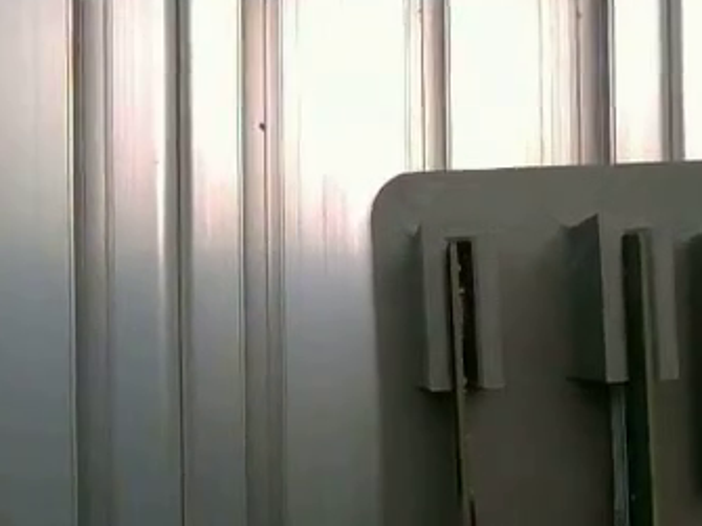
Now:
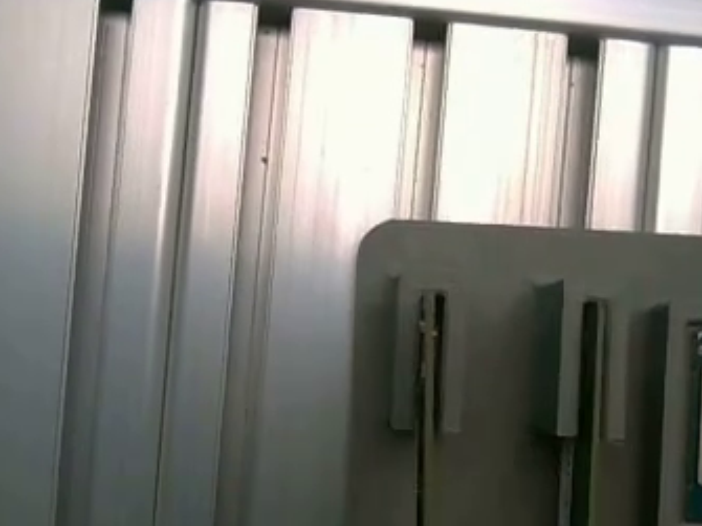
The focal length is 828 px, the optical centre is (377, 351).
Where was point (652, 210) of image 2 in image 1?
[680, 138]
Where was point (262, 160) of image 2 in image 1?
[261, 127]
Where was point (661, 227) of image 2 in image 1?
[690, 155]
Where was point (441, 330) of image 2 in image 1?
[470, 280]
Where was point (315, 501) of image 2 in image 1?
[352, 481]
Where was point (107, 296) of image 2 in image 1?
[111, 284]
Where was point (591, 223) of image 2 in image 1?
[617, 157]
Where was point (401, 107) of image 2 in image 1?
[402, 55]
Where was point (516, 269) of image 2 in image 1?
[542, 213]
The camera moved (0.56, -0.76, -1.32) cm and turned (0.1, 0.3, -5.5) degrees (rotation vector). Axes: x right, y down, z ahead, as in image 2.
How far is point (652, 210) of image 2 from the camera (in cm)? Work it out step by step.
Match in image 1: (680, 138)
Lens distortion: small
With the camera's turn undone = (680, 138) rotated by (-0.1, -0.3, 5.5) degrees = (694, 170)
Parallax in x = 694 - 652 = 42 px
Pixels from centre = 694 - 377 = 317 px
Depth = (focal length · move right - pixels from centre · move ahead) / parallax = (828 · 0.56 - 317 · (-1.32)) / 42 = (463.68 - (-418.44)) / 42 = 882.12 / 42 = 21.0 cm
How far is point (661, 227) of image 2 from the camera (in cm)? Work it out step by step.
Match in image 1: (690, 155)
Lens distortion: small
With the camera's turn undone = (690, 155) rotated by (-0.1, -0.3, 5.5) degrees = (702, 188)
Parallax in x = 702 - 661 = 41 px
Pixels from centre = 702 - 377 = 325 px
Depth = (focal length · move right - pixels from centre · move ahead) / parallax = (828 · 0.56 - 325 · (-1.32)) / 41 = (463.68 - (-429)) / 41 = 892.68 / 41 = 21.8 cm
